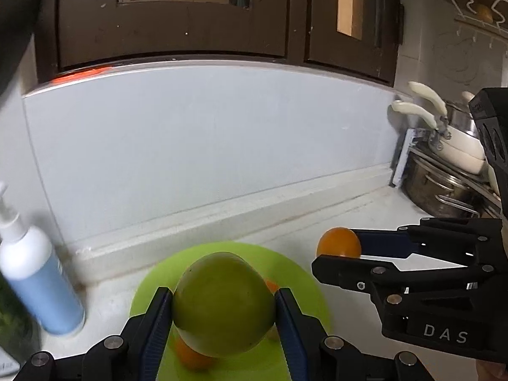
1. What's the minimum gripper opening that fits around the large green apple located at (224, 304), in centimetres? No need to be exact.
I'd put it at 4 cm.
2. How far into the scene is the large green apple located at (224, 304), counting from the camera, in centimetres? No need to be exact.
10 cm.
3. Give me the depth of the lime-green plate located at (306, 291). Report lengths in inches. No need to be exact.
Its depth is about 12 in.
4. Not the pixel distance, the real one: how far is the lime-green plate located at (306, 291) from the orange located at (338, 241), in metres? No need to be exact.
That's roughly 0.16 m.
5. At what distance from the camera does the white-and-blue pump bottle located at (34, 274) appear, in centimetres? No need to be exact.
18 cm from the camera.
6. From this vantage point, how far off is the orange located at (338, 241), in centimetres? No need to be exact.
Somewhere near 16 cm.
